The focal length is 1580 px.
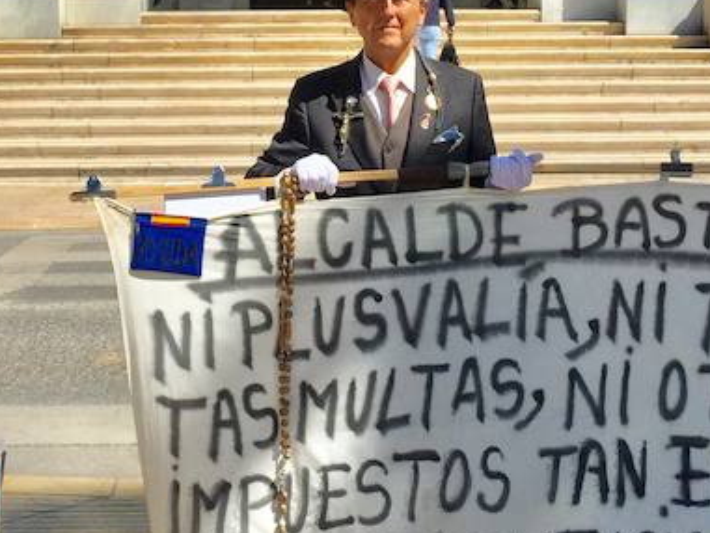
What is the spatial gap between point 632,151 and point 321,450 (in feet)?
37.8

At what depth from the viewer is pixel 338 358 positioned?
3.94m

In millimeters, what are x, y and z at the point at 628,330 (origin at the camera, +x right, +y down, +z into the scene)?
(684, 159, 4006)

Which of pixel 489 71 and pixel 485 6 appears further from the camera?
pixel 485 6

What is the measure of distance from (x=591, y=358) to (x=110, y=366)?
13.8 ft

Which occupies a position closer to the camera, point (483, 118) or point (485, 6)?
point (483, 118)

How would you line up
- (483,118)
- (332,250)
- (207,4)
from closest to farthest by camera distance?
(332,250)
(483,118)
(207,4)

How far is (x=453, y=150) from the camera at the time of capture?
14.8 feet

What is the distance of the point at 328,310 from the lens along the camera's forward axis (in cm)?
393

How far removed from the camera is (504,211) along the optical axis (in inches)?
156

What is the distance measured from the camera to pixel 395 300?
395 centimetres

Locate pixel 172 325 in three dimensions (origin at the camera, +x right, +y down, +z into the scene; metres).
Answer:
(-0.45, 0.14, 3.91)

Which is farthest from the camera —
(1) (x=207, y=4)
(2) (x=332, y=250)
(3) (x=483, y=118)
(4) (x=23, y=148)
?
(1) (x=207, y=4)

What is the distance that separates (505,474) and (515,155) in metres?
0.81

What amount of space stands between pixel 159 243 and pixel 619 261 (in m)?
1.15

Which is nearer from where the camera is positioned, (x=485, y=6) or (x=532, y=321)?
(x=532, y=321)

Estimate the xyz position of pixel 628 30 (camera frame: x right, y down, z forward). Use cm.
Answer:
(312, -269, 1803)

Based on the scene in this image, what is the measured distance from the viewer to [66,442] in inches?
256

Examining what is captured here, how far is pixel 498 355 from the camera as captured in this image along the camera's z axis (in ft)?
13.0

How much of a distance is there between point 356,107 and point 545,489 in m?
1.24

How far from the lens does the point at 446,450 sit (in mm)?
3972

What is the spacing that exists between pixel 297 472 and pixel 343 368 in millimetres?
282

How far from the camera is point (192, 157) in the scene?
48.4 feet
